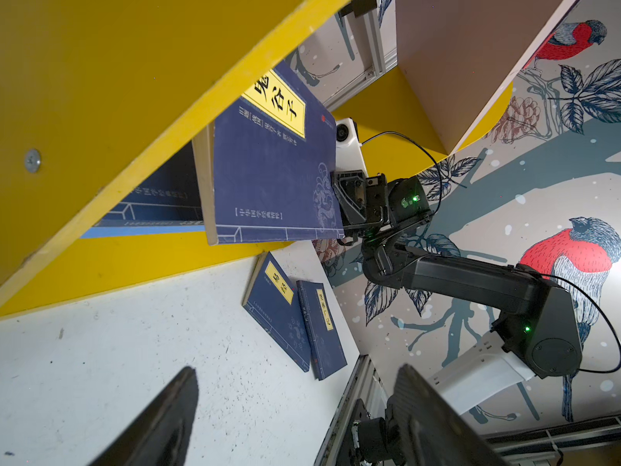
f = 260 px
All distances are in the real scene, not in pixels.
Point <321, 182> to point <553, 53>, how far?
797 mm
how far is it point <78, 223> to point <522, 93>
921 mm
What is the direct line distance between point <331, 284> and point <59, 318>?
738 mm
